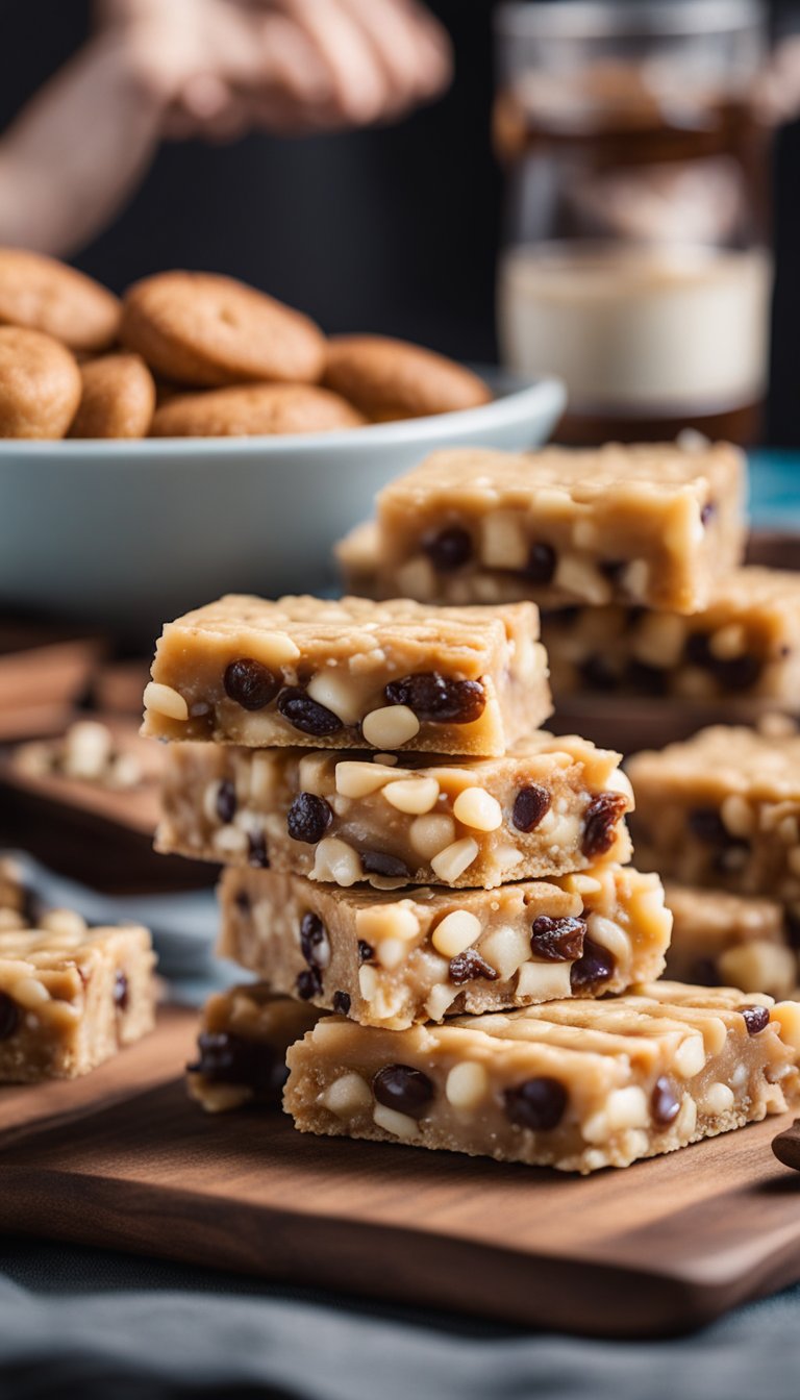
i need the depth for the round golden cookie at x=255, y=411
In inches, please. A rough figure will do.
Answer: Around 32 in.
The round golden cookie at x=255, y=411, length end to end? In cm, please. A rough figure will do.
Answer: Around 6 cm, longest side.
